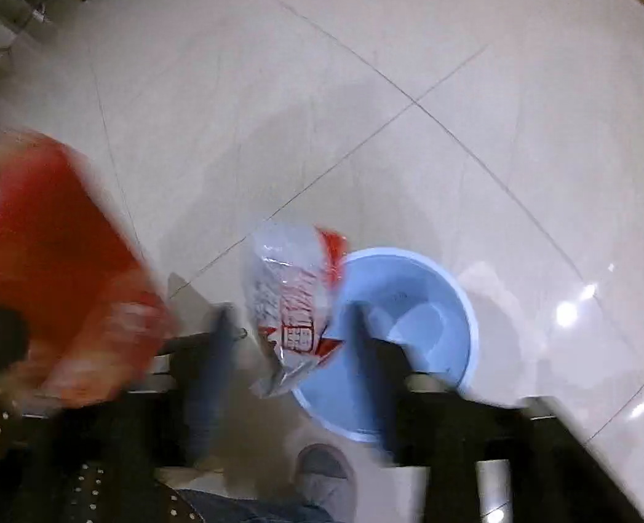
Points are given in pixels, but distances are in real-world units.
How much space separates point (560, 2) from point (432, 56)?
48.0 centimetres

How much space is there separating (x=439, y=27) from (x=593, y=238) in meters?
0.671

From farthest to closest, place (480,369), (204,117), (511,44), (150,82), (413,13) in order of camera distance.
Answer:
(150,82) > (204,117) > (413,13) > (511,44) > (480,369)

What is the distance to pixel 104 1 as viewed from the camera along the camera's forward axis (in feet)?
5.654

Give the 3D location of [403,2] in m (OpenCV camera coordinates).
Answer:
(0.259, -0.752, 0.912)

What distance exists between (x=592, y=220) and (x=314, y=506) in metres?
0.774

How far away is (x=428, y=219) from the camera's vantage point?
764 mm

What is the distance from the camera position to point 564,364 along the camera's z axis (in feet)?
1.992

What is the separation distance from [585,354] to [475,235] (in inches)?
13.43

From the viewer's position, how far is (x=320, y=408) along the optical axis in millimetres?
471

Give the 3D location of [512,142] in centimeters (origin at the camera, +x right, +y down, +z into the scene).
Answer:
(42.6, -24.9, 73.2)

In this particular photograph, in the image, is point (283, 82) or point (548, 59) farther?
point (283, 82)

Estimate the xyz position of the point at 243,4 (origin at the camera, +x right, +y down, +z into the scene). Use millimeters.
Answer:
(-276, -948, 1151)

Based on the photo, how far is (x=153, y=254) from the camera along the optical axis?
990mm

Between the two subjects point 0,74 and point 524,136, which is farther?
point 0,74

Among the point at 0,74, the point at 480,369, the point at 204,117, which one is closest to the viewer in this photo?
the point at 480,369

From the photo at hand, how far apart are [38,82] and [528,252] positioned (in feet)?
9.031

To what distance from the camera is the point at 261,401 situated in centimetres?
79.0

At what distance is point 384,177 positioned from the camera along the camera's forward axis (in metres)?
0.817

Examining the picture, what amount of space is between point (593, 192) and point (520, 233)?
7.99 inches

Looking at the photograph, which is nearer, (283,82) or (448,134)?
(448,134)

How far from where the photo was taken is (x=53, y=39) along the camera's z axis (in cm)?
190.1

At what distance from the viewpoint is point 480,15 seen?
0.820m
